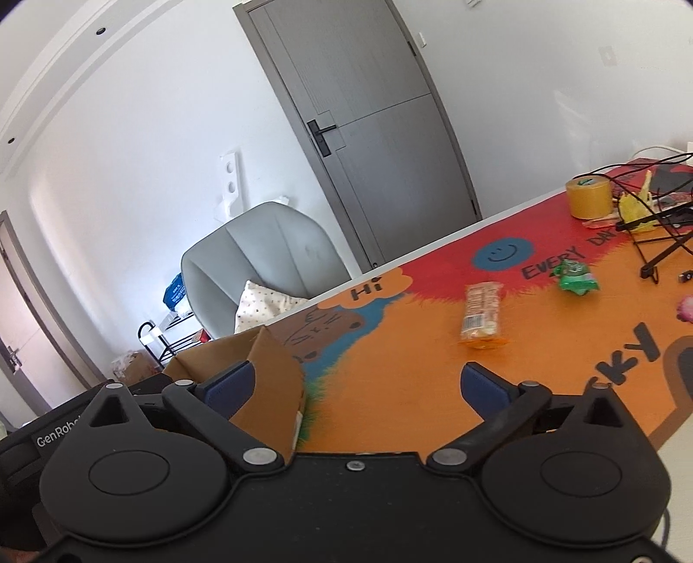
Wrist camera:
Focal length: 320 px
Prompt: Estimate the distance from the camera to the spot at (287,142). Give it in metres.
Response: 1.7

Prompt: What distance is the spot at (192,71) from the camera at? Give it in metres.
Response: 1.4

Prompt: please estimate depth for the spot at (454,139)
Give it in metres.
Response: 1.7

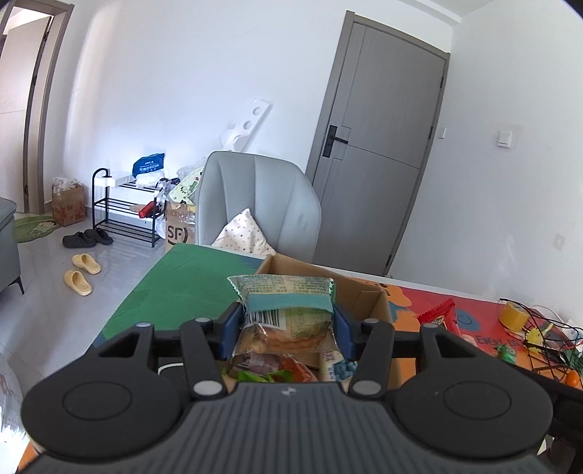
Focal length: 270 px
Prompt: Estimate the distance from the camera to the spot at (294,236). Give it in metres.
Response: 1.0

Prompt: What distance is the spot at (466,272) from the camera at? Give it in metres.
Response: 1.1

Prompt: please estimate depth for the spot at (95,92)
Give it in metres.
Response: 1.5

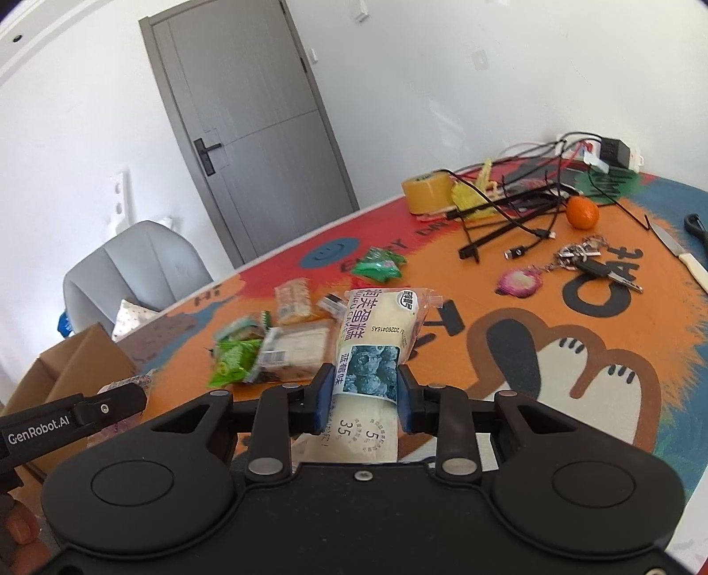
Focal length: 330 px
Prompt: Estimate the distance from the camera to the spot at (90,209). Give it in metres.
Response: 1.4

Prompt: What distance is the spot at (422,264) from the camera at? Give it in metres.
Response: 0.4

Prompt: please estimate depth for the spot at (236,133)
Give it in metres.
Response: 1.6

